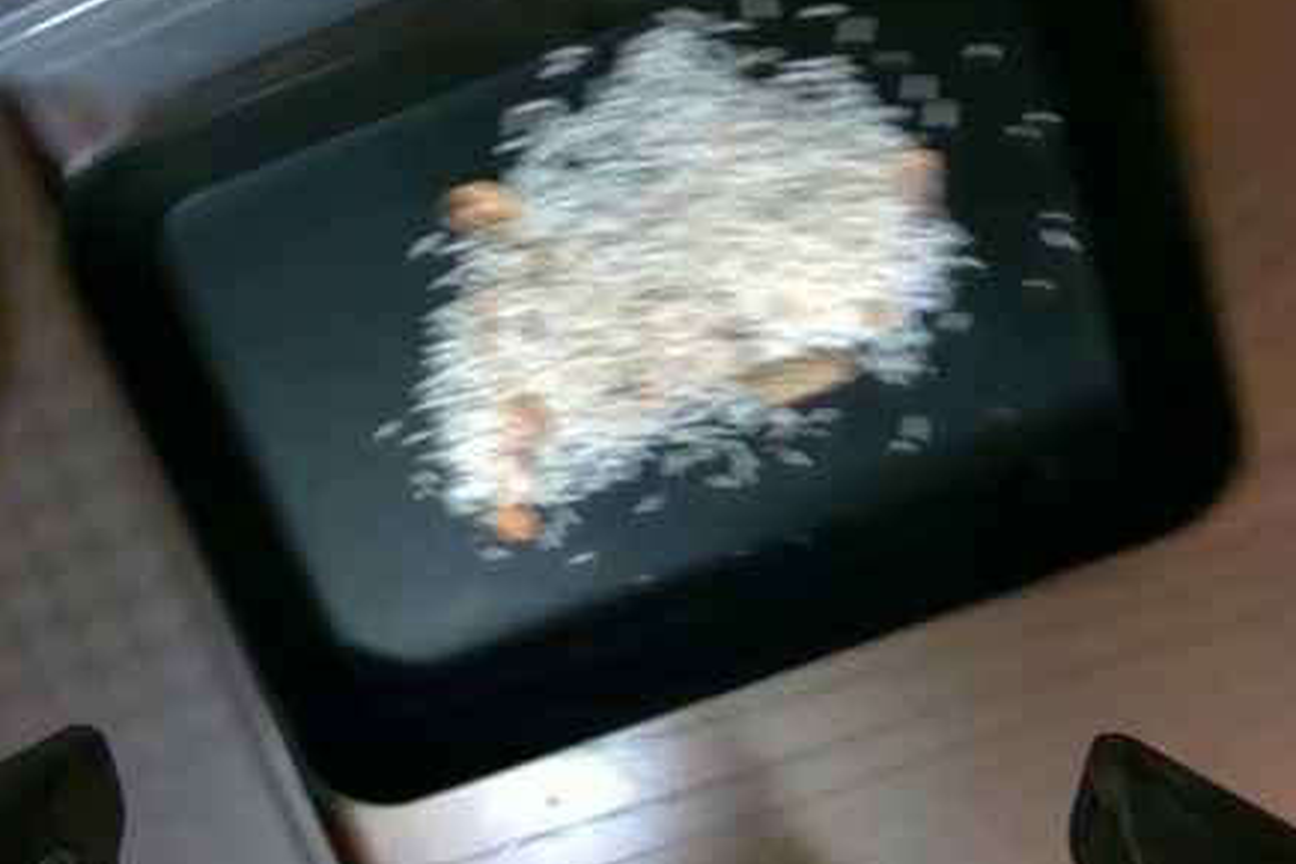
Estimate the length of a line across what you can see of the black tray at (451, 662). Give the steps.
Actual span ≈ 27.3 cm
Edge pixels: (177, 483), (1165, 140)
Apparent span = √((1165 − 177)² + (483 − 140)²) = 1046 px
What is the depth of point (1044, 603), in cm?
30.8
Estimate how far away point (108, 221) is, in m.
0.246
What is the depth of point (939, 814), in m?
0.326
